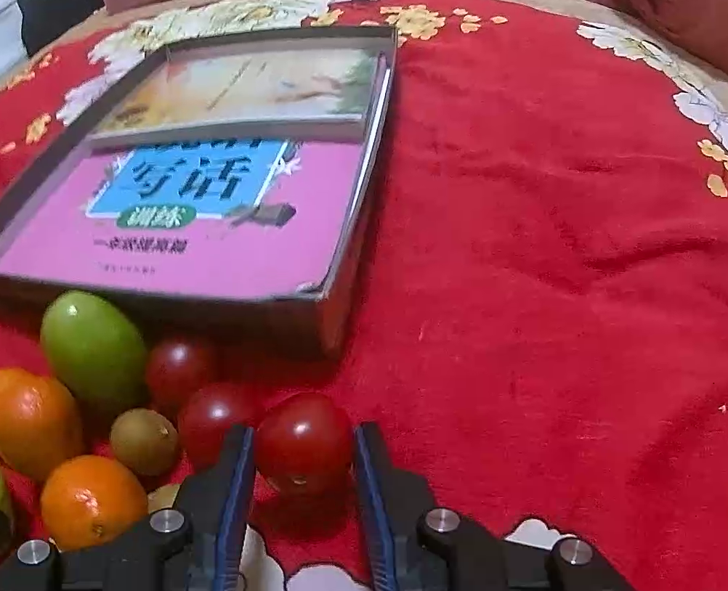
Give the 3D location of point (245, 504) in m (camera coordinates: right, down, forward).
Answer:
(-0.026, 0.047, 0.090)

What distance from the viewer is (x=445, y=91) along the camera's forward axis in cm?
29.0

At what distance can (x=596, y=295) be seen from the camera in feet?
0.612

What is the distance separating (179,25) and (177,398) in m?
0.494

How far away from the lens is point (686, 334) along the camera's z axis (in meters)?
0.161

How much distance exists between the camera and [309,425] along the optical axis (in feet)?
0.361

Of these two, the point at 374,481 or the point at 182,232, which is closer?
the point at 374,481

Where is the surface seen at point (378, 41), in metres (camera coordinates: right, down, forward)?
(0.018, -0.220, 0.340)

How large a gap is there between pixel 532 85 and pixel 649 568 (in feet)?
1.001

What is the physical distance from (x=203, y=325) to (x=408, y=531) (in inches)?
4.50

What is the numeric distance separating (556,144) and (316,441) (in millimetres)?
228

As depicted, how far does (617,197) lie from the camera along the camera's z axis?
21.4cm

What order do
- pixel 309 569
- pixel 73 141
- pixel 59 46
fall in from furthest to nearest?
1. pixel 59 46
2. pixel 73 141
3. pixel 309 569

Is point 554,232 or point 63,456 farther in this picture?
point 554,232

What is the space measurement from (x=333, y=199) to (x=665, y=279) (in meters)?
0.175

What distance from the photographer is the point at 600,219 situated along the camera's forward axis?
20.7cm

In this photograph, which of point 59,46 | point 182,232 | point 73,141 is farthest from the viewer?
point 59,46

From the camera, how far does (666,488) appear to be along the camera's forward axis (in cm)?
12.1

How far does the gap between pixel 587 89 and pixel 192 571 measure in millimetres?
362

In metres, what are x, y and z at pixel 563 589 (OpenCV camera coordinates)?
(0.037, 0.050, 0.060)

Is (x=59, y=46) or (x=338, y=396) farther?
(x=59, y=46)

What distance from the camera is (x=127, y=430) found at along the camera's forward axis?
5.51 inches

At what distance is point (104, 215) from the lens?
0.231m
